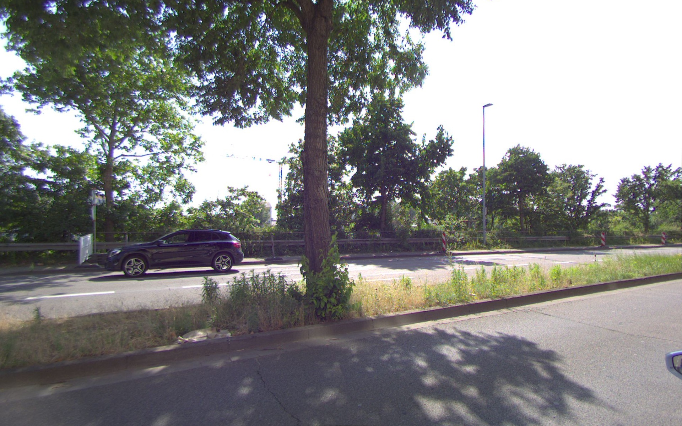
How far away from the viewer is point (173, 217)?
17635mm

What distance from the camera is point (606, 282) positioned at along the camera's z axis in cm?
863

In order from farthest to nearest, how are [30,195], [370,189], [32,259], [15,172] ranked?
[370,189]
[15,172]
[30,195]
[32,259]

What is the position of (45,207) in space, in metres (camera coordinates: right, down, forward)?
(-12.91, -0.35, 15.17)

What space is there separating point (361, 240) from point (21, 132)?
717 inches

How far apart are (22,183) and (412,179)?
21606 millimetres

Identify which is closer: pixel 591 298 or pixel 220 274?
pixel 591 298

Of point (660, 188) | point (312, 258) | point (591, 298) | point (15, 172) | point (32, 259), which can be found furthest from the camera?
point (660, 188)

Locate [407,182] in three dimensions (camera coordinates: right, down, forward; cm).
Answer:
(473, -238, 2587)

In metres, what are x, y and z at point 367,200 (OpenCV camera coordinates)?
(1.75, -1.11, 25.82)

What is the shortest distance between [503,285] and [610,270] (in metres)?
4.66

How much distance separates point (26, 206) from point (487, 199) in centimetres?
2995

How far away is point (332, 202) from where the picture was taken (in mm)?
26328

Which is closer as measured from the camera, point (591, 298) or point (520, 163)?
point (591, 298)

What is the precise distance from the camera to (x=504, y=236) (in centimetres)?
2736

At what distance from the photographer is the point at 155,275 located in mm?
9828

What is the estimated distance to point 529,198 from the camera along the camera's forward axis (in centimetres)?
3311

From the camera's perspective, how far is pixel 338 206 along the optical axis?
2187cm

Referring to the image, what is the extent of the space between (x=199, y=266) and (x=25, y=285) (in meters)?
5.06

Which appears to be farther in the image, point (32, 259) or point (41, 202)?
point (41, 202)

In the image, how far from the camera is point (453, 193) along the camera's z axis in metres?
35.3

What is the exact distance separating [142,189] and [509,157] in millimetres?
27758

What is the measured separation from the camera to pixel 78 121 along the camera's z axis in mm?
19498
